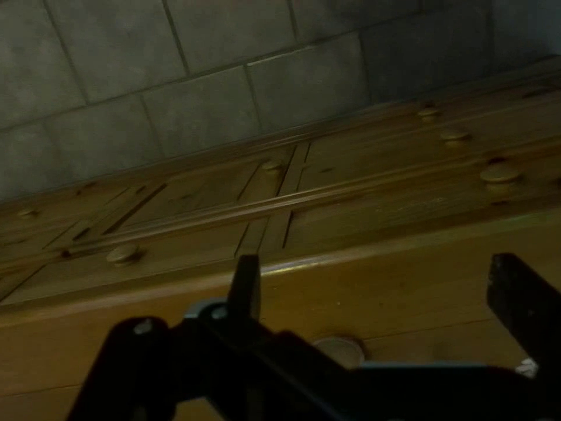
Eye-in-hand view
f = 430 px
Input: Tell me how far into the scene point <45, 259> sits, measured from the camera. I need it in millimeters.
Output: about 719 millimetres
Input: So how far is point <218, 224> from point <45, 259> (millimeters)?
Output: about 311 millimetres
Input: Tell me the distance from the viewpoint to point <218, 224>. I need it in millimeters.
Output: about 638 millimetres
